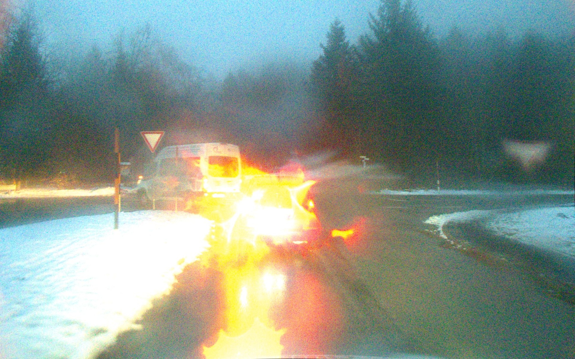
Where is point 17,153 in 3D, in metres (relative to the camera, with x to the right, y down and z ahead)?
(-19.47, -1.59, 34.23)

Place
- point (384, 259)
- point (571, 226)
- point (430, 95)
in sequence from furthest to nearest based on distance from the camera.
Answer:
point (430, 95)
point (571, 226)
point (384, 259)

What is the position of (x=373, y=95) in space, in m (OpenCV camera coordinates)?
(8.52, -8.09, 50.60)

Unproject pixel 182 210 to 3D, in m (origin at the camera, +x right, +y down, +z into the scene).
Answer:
(-3.93, 1.14, 17.33)

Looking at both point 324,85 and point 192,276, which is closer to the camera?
point 192,276

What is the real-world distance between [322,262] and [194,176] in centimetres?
1195

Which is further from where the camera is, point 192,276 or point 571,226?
point 571,226

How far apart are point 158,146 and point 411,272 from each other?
11.8m

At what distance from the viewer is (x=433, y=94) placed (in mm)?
54042

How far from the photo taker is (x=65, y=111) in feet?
123

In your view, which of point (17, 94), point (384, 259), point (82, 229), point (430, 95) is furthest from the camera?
point (430, 95)

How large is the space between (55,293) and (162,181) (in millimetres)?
16397

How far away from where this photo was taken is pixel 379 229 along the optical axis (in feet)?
46.5

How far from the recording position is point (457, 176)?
4991cm

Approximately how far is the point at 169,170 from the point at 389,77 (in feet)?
125

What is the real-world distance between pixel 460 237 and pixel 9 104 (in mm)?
31097

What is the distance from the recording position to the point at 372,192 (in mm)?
35692

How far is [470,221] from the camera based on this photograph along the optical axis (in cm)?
1593

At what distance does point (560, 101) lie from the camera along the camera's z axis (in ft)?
30.7

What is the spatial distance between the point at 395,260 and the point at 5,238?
7.49 metres

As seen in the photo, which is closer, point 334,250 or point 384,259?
point 384,259

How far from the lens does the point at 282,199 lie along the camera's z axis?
9462 mm

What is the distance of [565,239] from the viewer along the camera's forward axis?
34.8 ft
